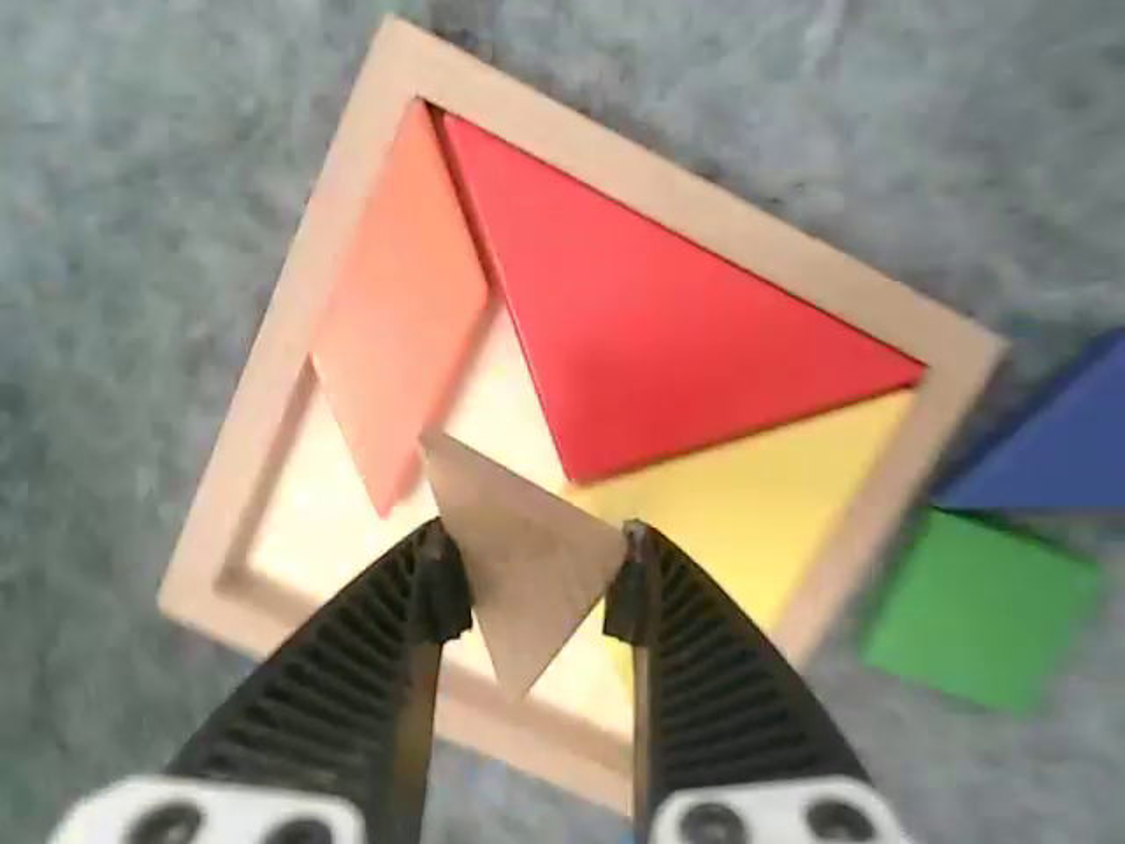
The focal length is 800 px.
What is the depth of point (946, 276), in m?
0.148
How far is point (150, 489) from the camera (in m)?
0.166
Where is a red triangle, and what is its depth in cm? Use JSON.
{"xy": [651, 336], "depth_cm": 14.3}
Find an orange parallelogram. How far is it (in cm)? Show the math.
Position in the image: (396, 315)
Edge pixels: (336, 281), (477, 342)
Size in pixels = √((477 − 336)² + (342 − 281)²) = 154 px
Physical size ≈ 2.8 cm
Distance = focal length × physical size ÷ size in pixels = 800 × 2.8 ÷ 154 = 14.5 cm
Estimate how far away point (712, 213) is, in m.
0.138
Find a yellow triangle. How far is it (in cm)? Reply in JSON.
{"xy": [774, 510], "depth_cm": 15.1}
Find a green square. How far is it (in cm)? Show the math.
Position in the image: (976, 607)
Edge pixels: (890, 571), (1064, 651)
Size in pixels = √((1064 − 890)² + (651 − 571)²) = 192 px
Physical size ≈ 3.7 cm
Distance = focal length × physical size ÷ size in pixels = 800 × 3.7 ÷ 192 = 15.4 cm
